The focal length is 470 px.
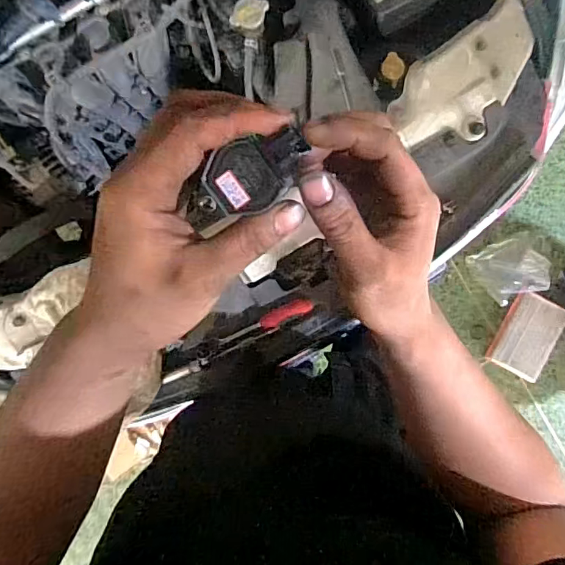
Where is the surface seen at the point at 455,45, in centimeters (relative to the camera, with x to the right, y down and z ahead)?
(27.0, -36.9, 66.5)

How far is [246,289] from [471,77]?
493mm

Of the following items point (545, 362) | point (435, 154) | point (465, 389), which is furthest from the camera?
point (545, 362)

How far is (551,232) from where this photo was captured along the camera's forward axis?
4.406ft

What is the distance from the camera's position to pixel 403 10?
700 mm

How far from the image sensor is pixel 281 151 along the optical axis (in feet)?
0.739

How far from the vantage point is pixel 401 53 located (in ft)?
2.432

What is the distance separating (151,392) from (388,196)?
619mm

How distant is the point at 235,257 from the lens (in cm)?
24.0

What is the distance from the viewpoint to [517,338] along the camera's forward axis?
138.1 cm

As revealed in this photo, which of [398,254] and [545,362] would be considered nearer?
[398,254]

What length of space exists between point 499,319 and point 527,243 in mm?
249

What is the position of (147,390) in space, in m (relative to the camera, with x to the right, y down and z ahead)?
(-0.193, 0.159, 0.772)

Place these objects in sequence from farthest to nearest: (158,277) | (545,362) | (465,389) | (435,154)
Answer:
1. (545,362)
2. (435,154)
3. (465,389)
4. (158,277)

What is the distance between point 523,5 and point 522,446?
0.672m

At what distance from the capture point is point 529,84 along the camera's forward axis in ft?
2.284

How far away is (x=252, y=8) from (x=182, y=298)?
602 millimetres

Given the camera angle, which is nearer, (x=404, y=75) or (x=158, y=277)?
(x=158, y=277)

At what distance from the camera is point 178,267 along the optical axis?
0.779ft

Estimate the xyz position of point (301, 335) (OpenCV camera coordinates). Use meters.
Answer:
(0.037, 0.081, 0.750)

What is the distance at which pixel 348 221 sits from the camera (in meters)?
0.244

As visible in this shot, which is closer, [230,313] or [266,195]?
[266,195]

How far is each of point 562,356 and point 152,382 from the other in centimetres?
125.1
